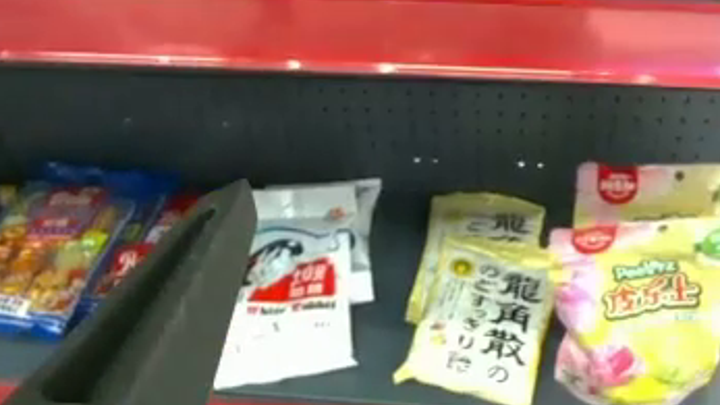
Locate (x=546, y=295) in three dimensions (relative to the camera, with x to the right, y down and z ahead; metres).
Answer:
(0.198, 0.099, 0.693)

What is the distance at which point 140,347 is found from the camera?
0.091m

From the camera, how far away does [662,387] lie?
1.896 ft

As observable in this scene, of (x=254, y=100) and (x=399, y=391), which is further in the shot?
(x=254, y=100)

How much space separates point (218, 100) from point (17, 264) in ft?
0.917

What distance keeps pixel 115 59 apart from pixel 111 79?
1.566 feet

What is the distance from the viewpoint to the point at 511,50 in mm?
332

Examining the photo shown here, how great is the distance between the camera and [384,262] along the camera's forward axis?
0.774 m

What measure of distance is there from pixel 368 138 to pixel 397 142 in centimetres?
3.4

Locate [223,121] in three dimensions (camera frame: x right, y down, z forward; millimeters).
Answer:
(-155, -93, 839)

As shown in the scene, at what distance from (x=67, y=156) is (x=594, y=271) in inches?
27.17

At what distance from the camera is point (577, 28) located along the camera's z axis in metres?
0.323

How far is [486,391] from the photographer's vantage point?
2.036 feet

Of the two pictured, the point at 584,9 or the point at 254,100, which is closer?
the point at 584,9

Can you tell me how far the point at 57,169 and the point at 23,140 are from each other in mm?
59

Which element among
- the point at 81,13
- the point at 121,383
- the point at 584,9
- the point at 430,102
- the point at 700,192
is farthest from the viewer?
the point at 430,102

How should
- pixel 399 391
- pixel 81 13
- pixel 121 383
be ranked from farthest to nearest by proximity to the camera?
pixel 399 391 > pixel 81 13 > pixel 121 383

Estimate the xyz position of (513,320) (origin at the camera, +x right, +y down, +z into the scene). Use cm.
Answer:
(15.6, 11.9, 66.6)

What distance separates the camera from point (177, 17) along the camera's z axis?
0.365 meters

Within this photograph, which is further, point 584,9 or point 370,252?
point 370,252

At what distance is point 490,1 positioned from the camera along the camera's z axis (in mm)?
327

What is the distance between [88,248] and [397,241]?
13.53 inches

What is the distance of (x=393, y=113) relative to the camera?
779mm
